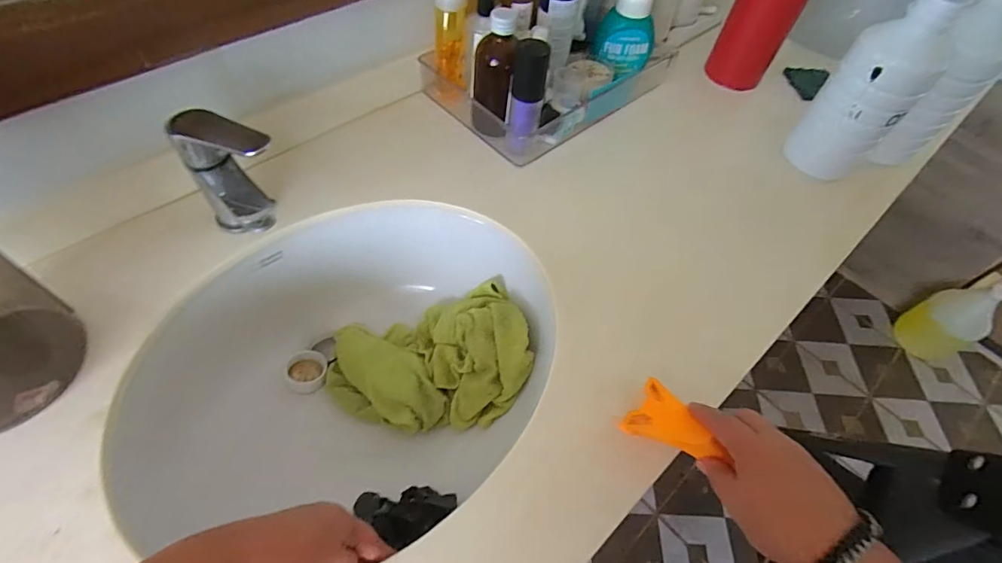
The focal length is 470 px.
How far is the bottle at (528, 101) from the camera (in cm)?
53.8
